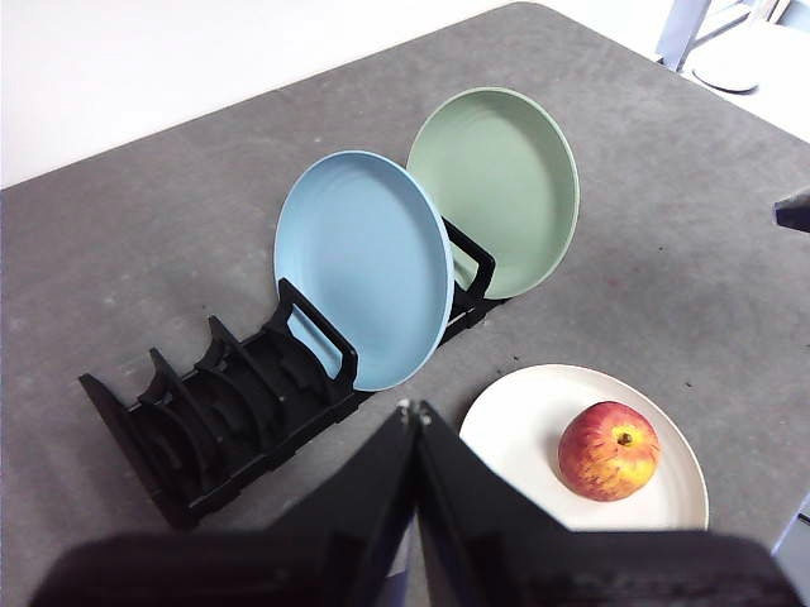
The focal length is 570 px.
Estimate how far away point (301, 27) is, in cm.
81.6
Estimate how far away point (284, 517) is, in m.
0.083
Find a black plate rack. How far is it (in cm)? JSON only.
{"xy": [209, 429], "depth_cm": 41.7}
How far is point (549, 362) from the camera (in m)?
0.565
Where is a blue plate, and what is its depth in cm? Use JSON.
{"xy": [361, 237], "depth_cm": 50.3}
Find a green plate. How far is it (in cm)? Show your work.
Location: (490, 157)
Endpoints: (451, 98), (555, 265)
Size in the image = √((555 - 451)² + (265 - 98)²) = 197 px
True size ≈ 19.4 cm
Depth = focal length · true size / size in the image = 570 · 19.4 / 197 = 56.1 cm
